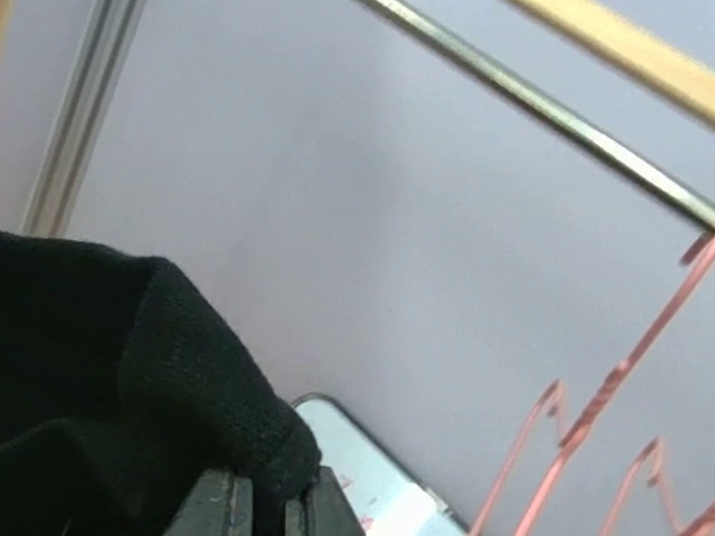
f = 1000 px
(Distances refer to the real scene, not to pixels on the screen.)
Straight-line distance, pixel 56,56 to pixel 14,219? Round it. 18 centimeters
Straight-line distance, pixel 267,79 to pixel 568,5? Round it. 50 centimeters
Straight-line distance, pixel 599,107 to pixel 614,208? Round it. 7 centimeters
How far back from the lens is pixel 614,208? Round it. 70 centimeters
